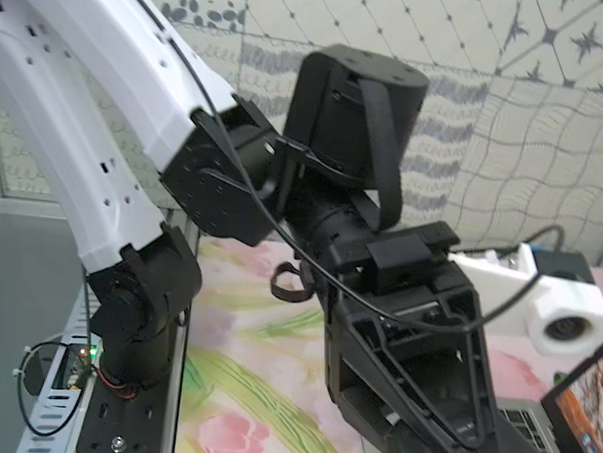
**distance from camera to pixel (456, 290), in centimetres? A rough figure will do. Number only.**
22

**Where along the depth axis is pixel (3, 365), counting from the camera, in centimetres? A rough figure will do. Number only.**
47

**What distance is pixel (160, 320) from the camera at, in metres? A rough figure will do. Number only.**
0.40

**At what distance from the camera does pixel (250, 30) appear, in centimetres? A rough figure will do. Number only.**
64

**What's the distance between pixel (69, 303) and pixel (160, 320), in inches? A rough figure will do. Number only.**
9

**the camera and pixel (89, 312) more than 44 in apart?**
no

